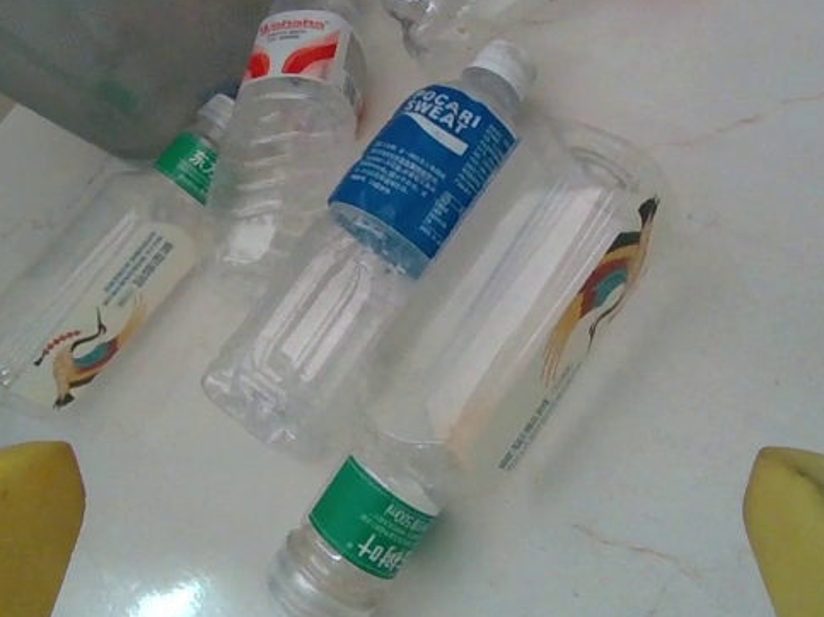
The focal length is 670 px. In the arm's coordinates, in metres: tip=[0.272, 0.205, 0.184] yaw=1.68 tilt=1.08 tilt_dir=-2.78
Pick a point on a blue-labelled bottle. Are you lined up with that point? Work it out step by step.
Blue-labelled bottle: at (417, 179)
Where the gripper would land, going straight down: (629, 581)
Offset right in the image ≈ -0.052 m
Offset up in the image ≈ 0.144 m
Image right, in the arm's axes = (cos(yaw), sin(yaw)) = (cos(1.68), sin(1.68)) = (-0.109, 0.994)
Image up, in the arm's axes = (-sin(yaw), cos(yaw)) = (-0.994, -0.109)
Move = offset right · image right + offset up · image up = -0.052 · (-0.109, 0.994) + 0.144 · (-0.994, -0.109) = (-0.137, -0.067) m
Target = tip + move = (0.272, 0.205) + (-0.137, -0.067) = (0.135, 0.138) m
Length of the move = √((-0.137)² + (-0.067)²) = 0.153 m
Lined up (within 0.02 m)? 0.153 ≥ 0.02, so no
